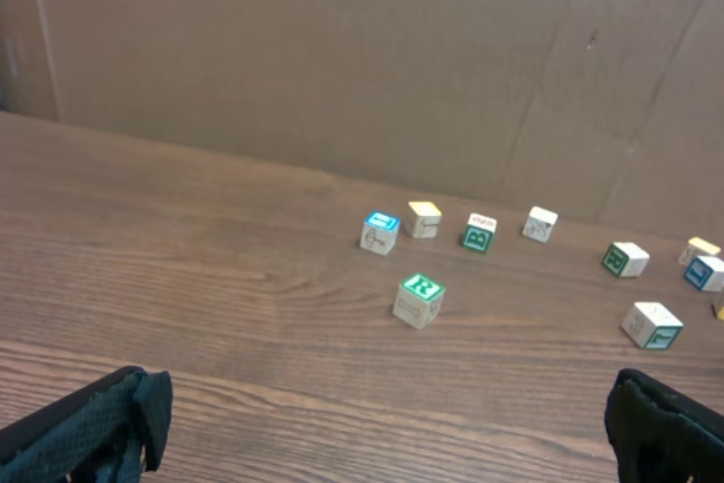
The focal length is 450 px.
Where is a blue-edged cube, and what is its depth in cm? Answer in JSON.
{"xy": [709, 274], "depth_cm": 49.6}
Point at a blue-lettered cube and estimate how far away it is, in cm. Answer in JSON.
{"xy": [379, 224], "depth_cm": 45.0}
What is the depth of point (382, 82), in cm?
56.4
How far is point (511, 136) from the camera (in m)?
0.579
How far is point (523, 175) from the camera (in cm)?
60.4
